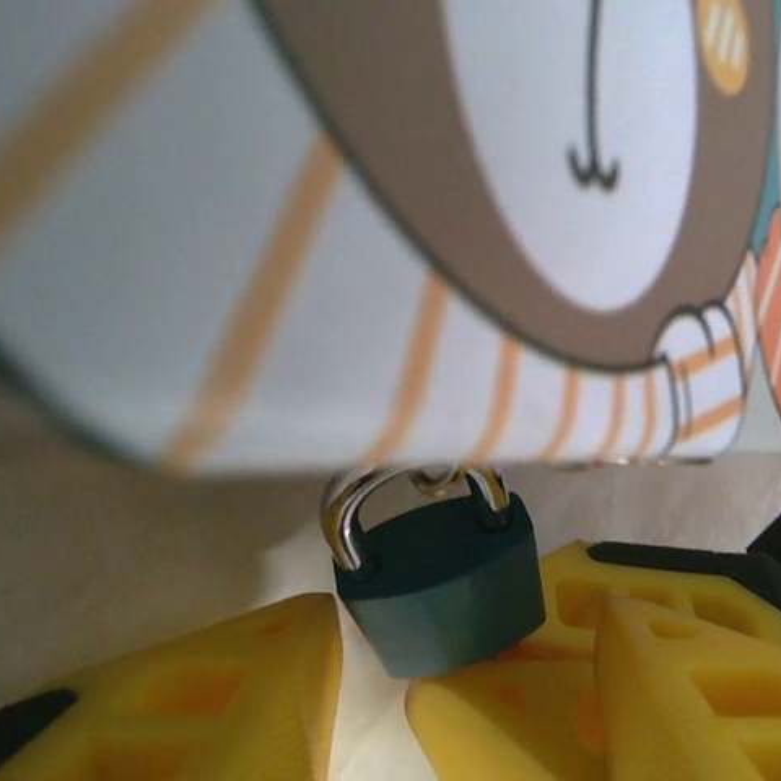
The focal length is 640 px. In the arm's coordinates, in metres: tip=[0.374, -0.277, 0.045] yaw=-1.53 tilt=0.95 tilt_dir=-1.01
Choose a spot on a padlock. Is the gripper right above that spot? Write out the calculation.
Padlock: at (438, 584)
Where the gripper would land: (343, 587)
Gap right in the picture ≈ -0.012 m, ignoring height (the point only appears right of the landing spot because of the viewpoint)
Gap up in the picture ≈ 0.010 m
Picture right, in the arm's axes = (cos(yaw), sin(yaw)) = (cos(-1.53), sin(-1.53)) = (0.041, -0.999)
Picture up, in the arm's axes = (-sin(yaw), cos(yaw)) = (0.999, 0.041)
Move = gap right × picture right + gap up × picture up = -0.012 × (0.041, -0.999) + 0.010 × (0.999, 0.041) = (0.009, 0.012) m
Target = tip + move = (0.374, -0.277) + (0.009, 0.012) = (0.383, -0.265) m
Distance to move = √(0.009² + 0.012²) = 0.015 m
Lined up (within 0.02 m)? 0.015 < 0.02, so yes
